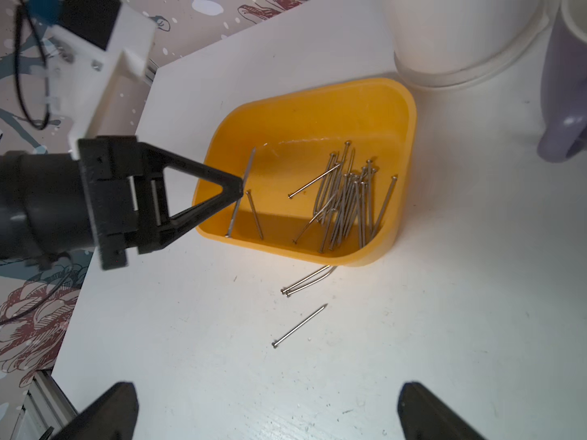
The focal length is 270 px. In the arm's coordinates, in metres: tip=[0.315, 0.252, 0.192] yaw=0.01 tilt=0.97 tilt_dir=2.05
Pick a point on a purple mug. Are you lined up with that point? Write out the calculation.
Purple mug: pixel (579, 110)
Where the gripper would land if lowered straight down: (382, 371)
Error right in the picture ≈ 0.133 m
Error up in the picture ≈ 0.125 m
Picture right, in the arm's axes = (cos(yaw), sin(yaw)) = (cos(0.01), sin(0.01)) = (1.000, 0.010)
Picture up, in the arm's axes = (-sin(yaw), cos(yaw)) = (-0.010, 1.000)
Move = error right × picture right + error up × picture up = 0.133 × (1.000, 0.010) + 0.125 × (-0.010, 1.000) = (0.132, 0.126) m
Target = tip + move = (0.315, 0.252) + (0.132, 0.126) = (0.447, 0.378) m
Length of the move = √(0.132² + 0.126²) = 0.182 m
Lined up (within 0.02 m)? 0.182 ≥ 0.02, so no
